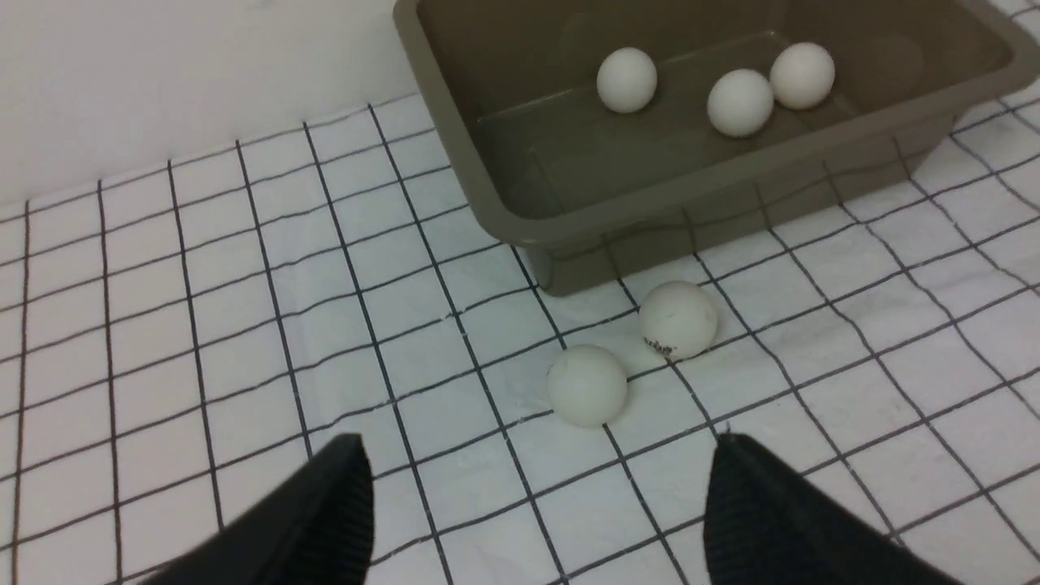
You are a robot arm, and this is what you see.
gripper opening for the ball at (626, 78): 4 centimeters
